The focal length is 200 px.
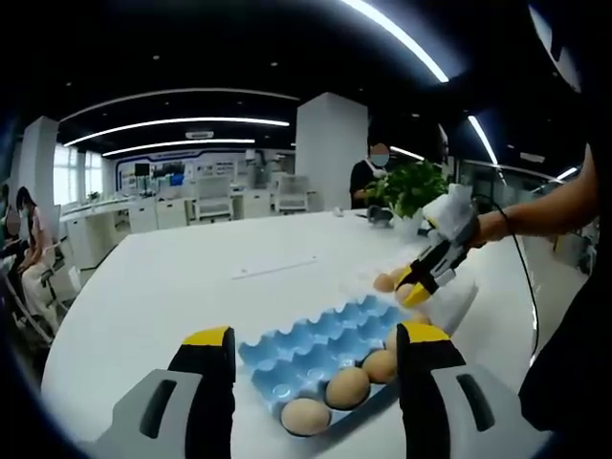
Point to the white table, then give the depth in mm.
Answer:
[192,273], 434 mm

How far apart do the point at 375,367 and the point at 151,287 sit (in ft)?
1.52

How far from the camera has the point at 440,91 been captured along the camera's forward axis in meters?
2.26

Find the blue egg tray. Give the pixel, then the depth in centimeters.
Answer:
[316, 344], 21.5 centimeters

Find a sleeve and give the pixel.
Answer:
(576, 330)

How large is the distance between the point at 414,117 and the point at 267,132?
429.7 cm

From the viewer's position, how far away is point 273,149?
617.9cm

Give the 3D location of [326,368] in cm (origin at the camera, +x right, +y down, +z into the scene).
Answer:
(1.6, 15.0, 18.9)

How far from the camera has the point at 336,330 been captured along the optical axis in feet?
0.83

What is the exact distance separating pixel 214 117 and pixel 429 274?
5.09 meters

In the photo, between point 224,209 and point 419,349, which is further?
point 224,209

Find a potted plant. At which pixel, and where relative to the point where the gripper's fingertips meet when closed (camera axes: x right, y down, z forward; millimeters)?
[408, 191], offset (386, -215, 604)

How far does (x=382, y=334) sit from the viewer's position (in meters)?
0.24

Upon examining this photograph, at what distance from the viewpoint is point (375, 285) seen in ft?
1.15

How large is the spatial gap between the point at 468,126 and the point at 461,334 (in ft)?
16.02

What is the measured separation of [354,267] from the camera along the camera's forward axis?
50.8cm

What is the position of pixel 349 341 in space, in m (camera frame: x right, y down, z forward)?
(0.048, 0.138, 0.229)

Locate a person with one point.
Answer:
(372, 172)

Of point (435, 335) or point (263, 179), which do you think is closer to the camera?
point (435, 335)

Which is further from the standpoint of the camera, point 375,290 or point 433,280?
point 375,290

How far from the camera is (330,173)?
10.597 feet

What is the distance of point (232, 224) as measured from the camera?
0.95 metres
